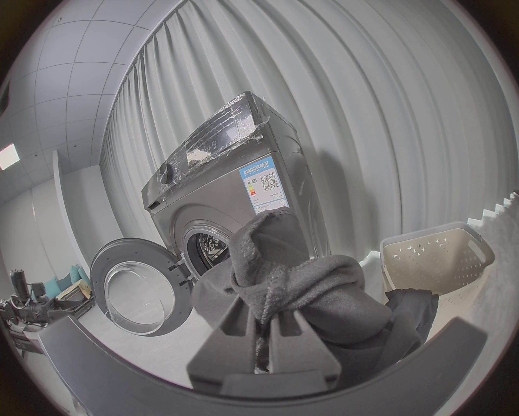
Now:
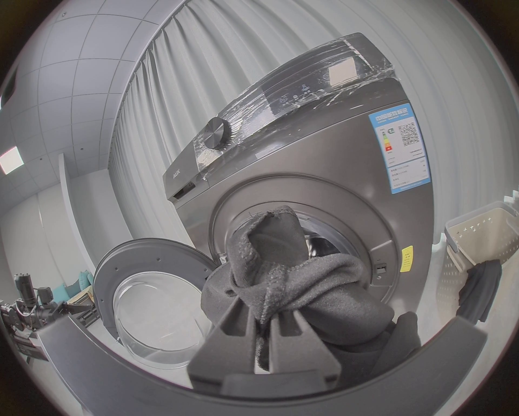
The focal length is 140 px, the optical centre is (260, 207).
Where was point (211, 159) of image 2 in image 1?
[165, 189]
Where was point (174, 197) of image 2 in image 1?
[149, 208]
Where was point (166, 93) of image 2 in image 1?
[153, 101]
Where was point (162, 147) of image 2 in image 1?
[149, 152]
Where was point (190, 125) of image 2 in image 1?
[172, 134]
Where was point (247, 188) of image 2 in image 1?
[186, 209]
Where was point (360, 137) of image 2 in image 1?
[235, 186]
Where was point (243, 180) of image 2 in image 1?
[182, 205]
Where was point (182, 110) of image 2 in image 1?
[166, 120]
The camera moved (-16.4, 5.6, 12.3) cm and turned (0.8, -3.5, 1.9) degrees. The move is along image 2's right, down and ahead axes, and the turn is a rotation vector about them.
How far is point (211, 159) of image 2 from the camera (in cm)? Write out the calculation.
In image 1: (165, 189)
Lens distortion: too large to triangulate
Depth by eye ~ 26.0 cm
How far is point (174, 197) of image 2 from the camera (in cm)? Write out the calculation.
In image 1: (149, 208)
Lens distortion: too large to triangulate
Depth by eye ~ 38.8 cm
